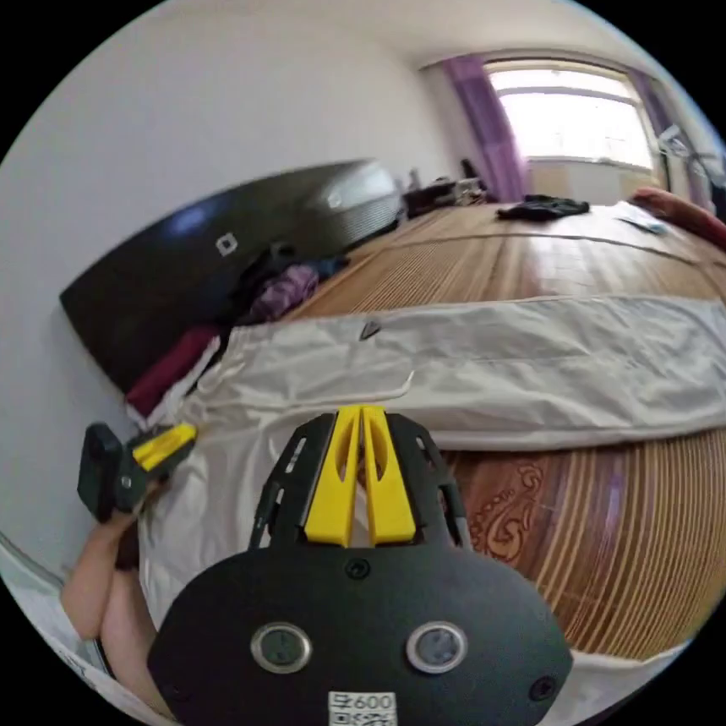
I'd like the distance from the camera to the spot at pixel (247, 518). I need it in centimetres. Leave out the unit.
23

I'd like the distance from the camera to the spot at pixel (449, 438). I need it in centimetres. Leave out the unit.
24

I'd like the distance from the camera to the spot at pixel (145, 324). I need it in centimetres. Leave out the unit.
82

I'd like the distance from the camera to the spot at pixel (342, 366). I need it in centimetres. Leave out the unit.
42

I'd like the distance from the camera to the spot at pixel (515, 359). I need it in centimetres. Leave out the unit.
29

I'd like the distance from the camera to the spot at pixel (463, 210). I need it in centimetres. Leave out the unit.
121

